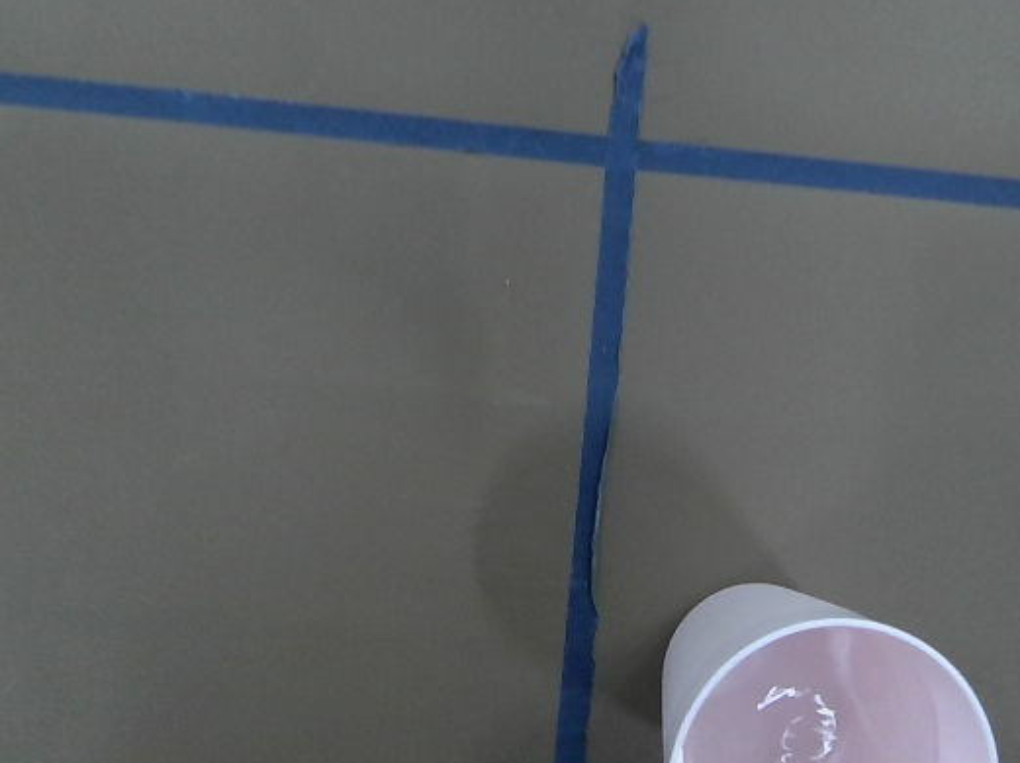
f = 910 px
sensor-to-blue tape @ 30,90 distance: 27 centimeters
